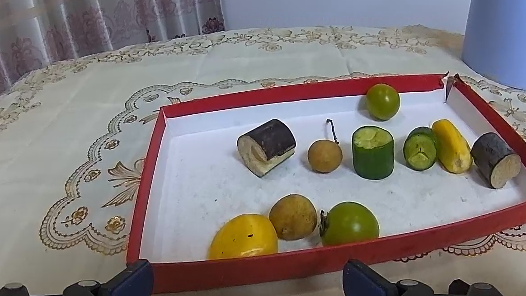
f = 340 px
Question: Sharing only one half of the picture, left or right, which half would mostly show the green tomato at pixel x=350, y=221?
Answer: right

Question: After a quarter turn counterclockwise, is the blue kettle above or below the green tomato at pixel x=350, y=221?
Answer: above

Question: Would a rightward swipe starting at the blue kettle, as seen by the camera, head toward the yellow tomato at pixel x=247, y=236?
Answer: no

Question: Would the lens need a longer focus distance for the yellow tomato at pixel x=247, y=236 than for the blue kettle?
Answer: no

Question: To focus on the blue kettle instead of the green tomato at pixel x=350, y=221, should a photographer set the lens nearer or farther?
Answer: farther

